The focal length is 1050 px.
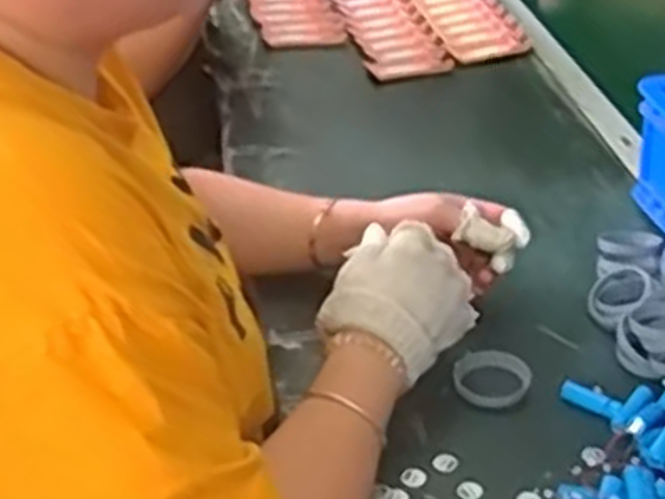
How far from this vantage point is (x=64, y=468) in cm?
52.7

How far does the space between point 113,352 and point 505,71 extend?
90.1 cm

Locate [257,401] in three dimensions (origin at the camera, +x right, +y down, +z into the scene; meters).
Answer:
(-0.048, 0.101, 0.704)

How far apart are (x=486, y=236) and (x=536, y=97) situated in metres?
0.450

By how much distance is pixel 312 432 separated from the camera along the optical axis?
65.8 cm

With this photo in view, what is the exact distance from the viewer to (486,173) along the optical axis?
3.631 ft

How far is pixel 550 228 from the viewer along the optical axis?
989 millimetres

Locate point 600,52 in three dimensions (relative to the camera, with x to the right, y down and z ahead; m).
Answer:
(0.433, -0.314, 1.682)

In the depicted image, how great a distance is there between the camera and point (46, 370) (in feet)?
1.664

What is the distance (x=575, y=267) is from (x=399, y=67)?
502 millimetres

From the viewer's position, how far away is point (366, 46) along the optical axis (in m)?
1.398

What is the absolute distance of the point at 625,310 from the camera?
2.718 feet

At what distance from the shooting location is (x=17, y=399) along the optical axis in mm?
515

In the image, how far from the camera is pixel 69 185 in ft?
1.712

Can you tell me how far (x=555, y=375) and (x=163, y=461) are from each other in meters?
0.388

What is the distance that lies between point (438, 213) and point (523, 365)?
0.474ft

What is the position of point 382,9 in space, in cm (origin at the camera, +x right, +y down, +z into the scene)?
(7.6, -32.5, 149.1)
